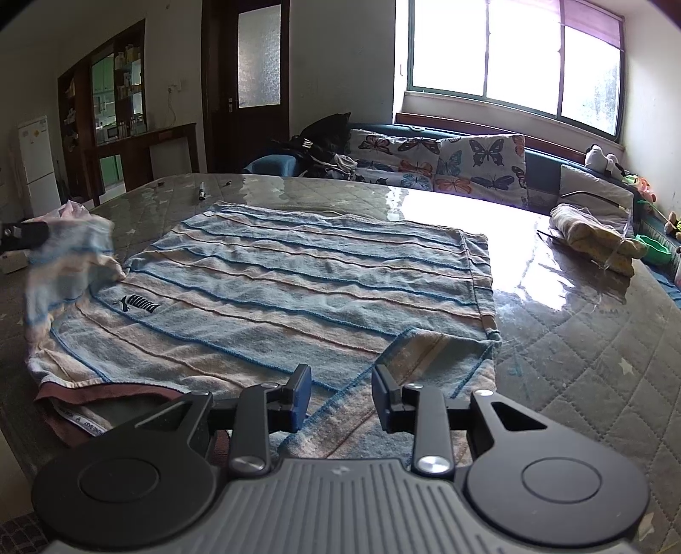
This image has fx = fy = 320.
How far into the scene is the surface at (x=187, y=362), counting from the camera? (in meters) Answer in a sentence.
I'd say 0.205 m.
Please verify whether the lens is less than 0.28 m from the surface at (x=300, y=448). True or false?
True.
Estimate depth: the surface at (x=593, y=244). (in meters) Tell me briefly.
Close to 0.365 m.
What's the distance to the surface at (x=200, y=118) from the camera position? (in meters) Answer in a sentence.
It's 2.301 m away.
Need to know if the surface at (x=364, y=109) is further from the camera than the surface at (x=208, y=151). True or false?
False.
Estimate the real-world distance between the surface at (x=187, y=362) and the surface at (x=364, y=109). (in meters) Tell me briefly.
roughly 2.197 m
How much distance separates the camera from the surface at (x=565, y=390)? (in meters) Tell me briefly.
0.187 m.
